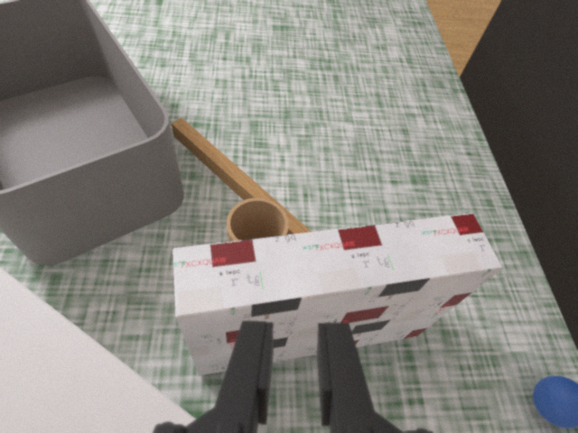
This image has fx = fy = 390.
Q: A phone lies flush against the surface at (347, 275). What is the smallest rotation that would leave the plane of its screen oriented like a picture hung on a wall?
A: 90 deg
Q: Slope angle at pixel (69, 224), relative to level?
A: 90 deg
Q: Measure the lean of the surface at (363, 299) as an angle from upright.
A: 0 deg
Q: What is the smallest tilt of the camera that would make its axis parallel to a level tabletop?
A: 56 deg
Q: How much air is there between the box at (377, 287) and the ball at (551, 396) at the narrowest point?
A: 10 centimeters
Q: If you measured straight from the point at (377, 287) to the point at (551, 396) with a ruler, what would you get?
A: 21 centimeters
